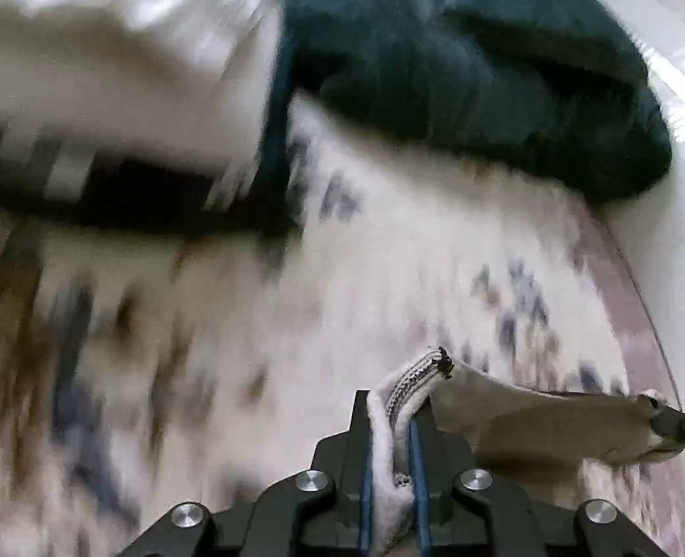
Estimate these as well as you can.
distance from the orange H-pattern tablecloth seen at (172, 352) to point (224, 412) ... Orange H-pattern tablecloth not found
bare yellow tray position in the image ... Bare yellow tray not found
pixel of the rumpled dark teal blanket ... (450, 39)
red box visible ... N
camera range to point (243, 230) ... 29 centimetres
